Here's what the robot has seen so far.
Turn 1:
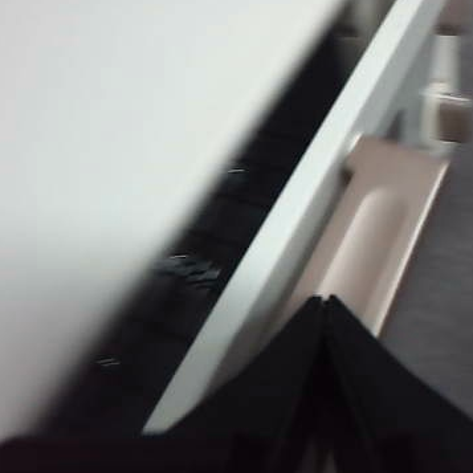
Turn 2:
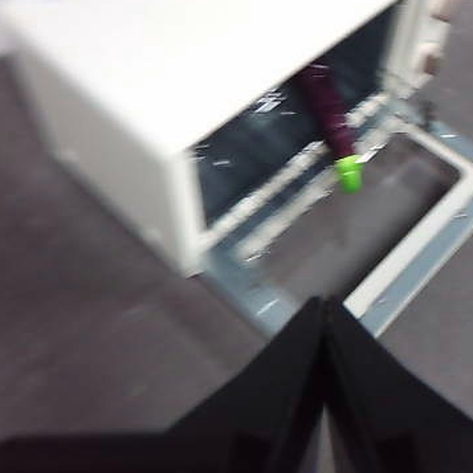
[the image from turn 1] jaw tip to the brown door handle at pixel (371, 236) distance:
3 centimeters
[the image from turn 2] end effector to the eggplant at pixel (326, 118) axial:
43 centimeters
